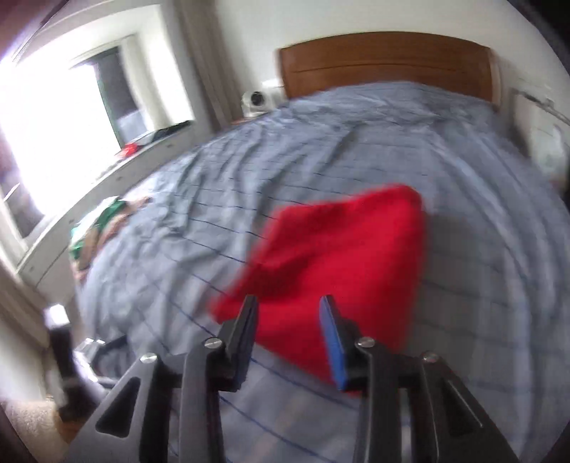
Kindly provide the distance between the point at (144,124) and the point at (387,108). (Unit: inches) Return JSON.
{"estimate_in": 117.8}
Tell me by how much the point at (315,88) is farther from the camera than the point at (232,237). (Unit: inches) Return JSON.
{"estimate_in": 44.8}
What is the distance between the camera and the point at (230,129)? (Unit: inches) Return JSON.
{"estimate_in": 43.3}
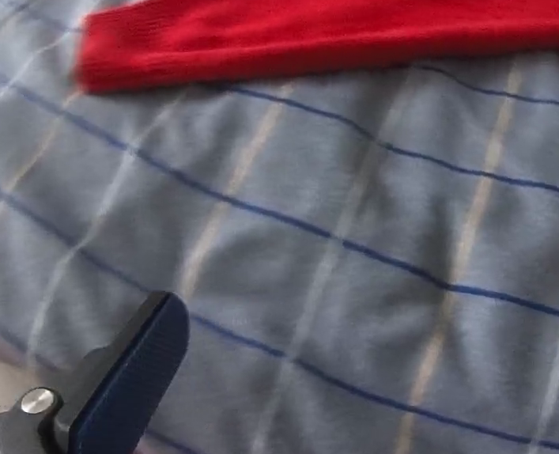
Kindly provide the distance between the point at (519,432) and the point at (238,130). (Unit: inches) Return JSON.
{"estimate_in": 6.8}
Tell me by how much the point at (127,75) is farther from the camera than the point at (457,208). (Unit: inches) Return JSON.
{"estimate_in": 1.4}
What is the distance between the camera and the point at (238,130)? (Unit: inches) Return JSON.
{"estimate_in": 8.5}
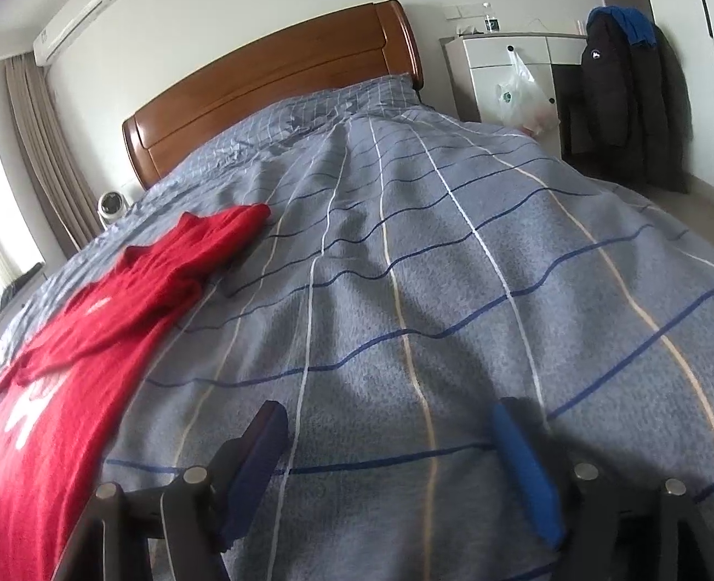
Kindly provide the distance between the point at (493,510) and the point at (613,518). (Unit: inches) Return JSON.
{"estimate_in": 1.4}
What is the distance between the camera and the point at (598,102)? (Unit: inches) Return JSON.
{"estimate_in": 41.4}
